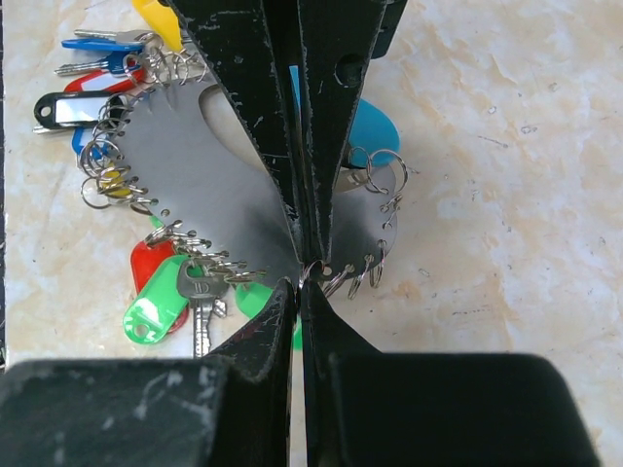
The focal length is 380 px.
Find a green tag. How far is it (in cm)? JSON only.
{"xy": [157, 306], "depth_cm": 18.8}
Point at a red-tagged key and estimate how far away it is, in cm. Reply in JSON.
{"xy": [146, 258], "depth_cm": 19.5}
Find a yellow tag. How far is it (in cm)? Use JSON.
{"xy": [161, 18], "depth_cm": 22.6}
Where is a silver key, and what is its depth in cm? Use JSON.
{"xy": [130, 38], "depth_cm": 23.7}
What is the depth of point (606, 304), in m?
0.209
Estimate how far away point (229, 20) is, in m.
0.082
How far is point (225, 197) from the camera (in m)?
0.182
